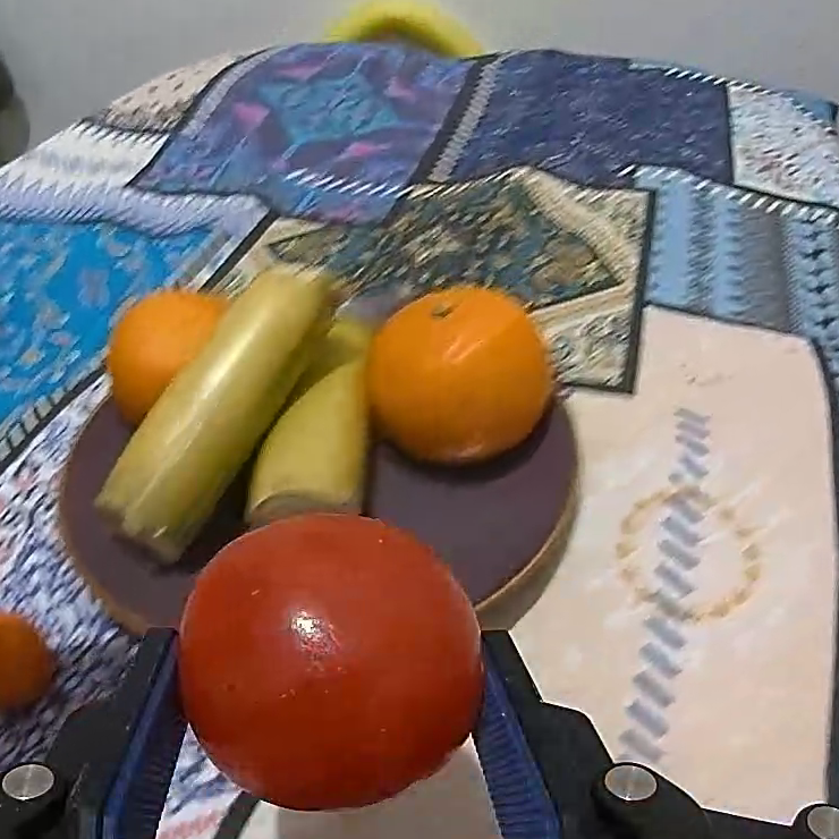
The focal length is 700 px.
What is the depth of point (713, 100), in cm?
41.0
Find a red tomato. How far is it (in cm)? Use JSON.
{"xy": [327, 636], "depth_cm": 9.4}
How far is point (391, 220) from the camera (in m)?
0.41
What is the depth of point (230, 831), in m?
0.18
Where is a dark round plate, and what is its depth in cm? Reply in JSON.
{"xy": [497, 518], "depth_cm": 23.0}
